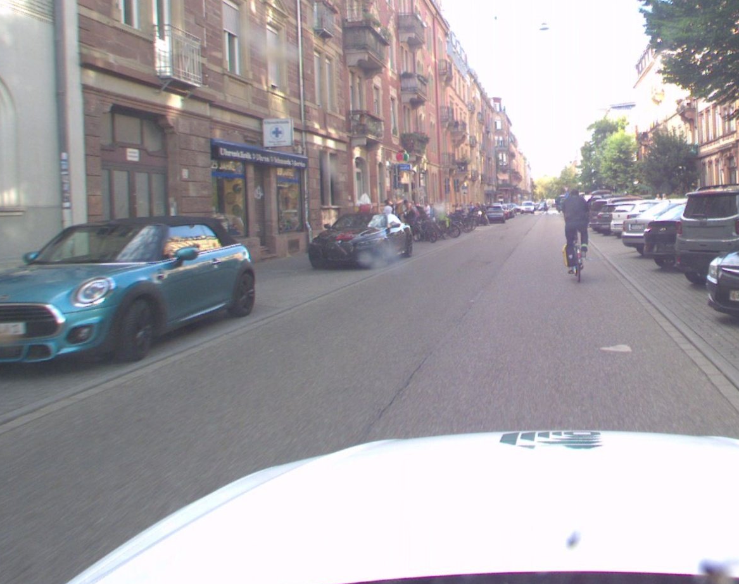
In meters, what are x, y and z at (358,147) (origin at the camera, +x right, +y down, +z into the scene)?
(-0.36, -6.17, 27.16)

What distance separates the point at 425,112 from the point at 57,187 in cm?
3164

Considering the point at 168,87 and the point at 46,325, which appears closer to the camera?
the point at 46,325

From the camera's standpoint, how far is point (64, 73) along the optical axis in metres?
11.9

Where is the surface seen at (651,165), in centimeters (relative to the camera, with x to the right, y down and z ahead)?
(2097, -911, 4208)

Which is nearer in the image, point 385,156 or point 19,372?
point 19,372

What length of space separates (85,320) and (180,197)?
345 inches

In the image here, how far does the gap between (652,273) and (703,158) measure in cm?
3602

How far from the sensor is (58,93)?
11.9 meters

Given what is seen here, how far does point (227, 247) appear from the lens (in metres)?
9.45

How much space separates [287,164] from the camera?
65.7 feet

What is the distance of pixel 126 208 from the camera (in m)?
13.8

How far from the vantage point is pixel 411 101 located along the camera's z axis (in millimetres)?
36607

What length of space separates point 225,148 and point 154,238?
7322mm

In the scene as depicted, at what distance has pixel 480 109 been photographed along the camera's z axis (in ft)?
240

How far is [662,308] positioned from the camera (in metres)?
8.05

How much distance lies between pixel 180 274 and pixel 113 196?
628 centimetres

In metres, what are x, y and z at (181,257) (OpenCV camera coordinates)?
(-2.04, -0.45, 7.96)

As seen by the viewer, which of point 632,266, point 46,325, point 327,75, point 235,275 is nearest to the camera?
point 46,325

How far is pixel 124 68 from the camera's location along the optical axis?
12989 millimetres

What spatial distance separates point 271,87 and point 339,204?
6.34 m

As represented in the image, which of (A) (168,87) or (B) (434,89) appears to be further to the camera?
(B) (434,89)

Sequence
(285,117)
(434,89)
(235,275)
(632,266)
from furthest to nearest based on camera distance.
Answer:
1. (434,89)
2. (285,117)
3. (632,266)
4. (235,275)
